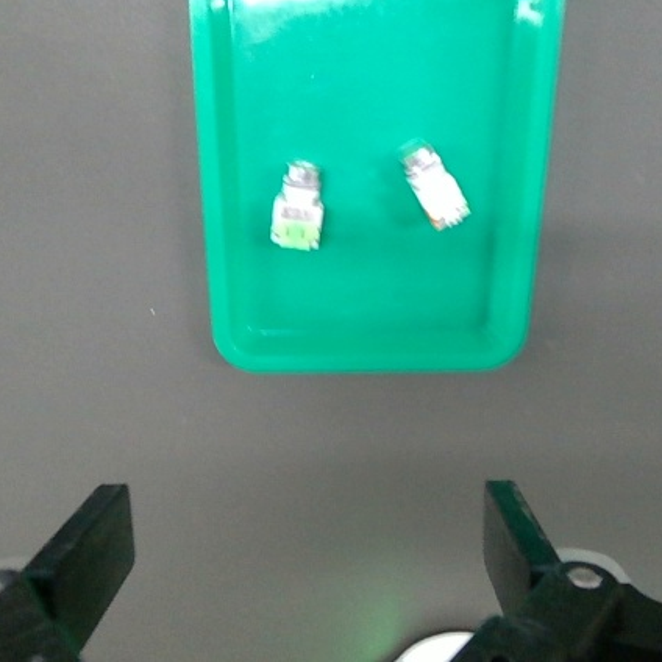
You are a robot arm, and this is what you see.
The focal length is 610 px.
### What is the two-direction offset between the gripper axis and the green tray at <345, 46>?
Right 0.3 inches, up 8.8 inches.

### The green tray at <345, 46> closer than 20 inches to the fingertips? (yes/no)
Yes.

